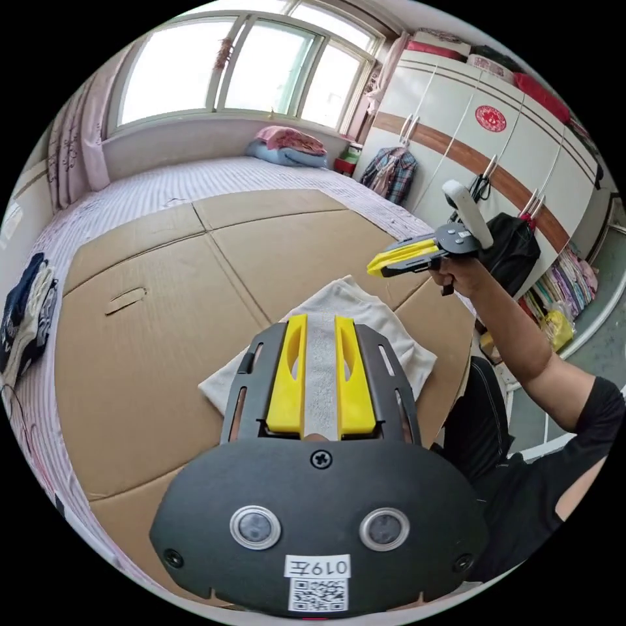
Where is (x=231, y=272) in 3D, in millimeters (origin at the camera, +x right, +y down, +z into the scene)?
(-267, -141, 531)

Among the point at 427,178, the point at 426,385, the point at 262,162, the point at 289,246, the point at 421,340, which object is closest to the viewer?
the point at 426,385

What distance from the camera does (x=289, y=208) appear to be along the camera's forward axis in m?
0.912

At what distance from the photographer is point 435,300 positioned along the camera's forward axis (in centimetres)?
75.0

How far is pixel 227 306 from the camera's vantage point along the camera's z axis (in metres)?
0.457

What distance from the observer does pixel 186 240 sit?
1.868 ft

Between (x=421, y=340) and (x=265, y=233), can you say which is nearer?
(x=421, y=340)

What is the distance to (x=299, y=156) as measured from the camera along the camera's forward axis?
1730mm

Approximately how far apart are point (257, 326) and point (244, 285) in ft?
0.497

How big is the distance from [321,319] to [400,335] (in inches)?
9.18

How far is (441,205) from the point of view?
2055 mm

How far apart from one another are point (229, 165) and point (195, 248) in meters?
1.662

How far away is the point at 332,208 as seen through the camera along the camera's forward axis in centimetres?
106.2

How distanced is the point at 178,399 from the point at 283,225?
0.773 metres

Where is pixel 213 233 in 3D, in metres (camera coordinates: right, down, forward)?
(-0.415, -0.339, 0.630)

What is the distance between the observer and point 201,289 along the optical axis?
0.466 m

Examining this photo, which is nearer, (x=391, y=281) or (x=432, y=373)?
(x=432, y=373)

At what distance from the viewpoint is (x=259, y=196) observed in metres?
0.925

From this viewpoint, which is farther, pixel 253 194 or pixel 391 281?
pixel 253 194

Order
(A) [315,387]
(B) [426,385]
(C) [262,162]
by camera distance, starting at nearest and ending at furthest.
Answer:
1. (A) [315,387]
2. (B) [426,385]
3. (C) [262,162]

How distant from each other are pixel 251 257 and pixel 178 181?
1319 mm

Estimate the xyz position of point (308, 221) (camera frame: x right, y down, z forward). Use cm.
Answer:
(-4.2, -48.9, 86.1)

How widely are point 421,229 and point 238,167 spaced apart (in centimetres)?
190.0
